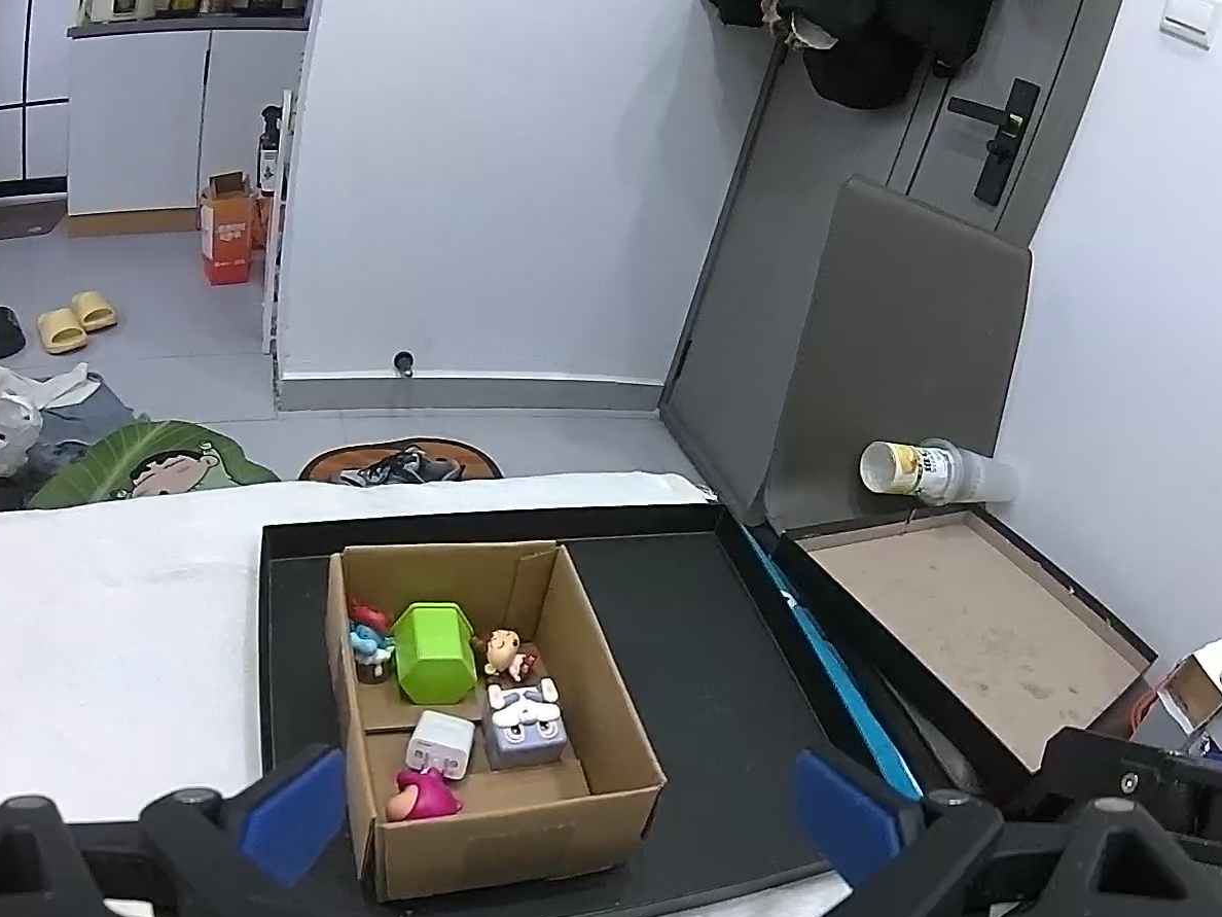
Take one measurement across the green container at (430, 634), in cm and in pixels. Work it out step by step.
True size ≈ 5.2 cm
Edges: (394, 655), (473, 652)
Size in the image = sqrt((473 - 394)^2 + (655 - 652)^2) = 79 px
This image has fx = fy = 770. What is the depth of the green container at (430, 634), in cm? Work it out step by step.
Depth = focal length * true size / size in the image = 770 * 5.2 / 79 = 50.7 cm
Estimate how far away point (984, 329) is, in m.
0.889
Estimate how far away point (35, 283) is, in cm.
177.5
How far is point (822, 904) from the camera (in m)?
0.454
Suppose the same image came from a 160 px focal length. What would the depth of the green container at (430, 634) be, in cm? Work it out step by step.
Depth = focal length * true size / size in the image = 160 * 5.2 / 79 = 10.5 cm
